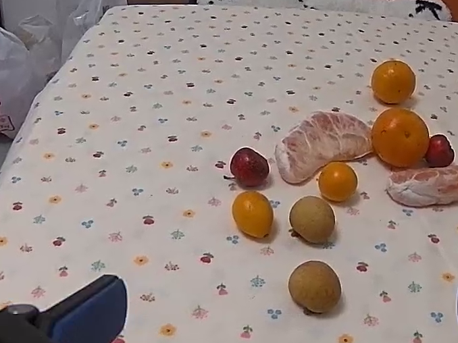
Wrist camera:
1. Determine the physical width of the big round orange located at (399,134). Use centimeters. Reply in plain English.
Somewhere near 4 cm.
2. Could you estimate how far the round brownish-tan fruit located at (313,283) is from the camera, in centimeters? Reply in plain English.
Estimated at 25 cm.
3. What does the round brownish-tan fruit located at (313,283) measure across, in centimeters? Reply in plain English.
I'd put it at 3 cm.
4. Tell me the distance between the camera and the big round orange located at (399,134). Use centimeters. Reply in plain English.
Looks like 35 cm.
